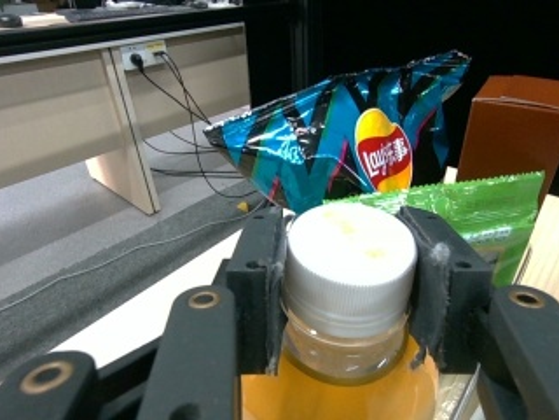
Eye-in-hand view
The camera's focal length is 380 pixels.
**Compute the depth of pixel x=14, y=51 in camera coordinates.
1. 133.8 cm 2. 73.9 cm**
2.

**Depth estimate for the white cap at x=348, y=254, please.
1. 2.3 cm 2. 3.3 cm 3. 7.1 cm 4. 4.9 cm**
3.

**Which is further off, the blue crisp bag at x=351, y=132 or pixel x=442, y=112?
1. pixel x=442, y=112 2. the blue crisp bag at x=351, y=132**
1.

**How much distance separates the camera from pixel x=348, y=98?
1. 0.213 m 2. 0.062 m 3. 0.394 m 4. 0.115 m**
1.

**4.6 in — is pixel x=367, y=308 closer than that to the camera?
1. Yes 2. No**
1.

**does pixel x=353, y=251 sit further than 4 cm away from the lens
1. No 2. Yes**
2.

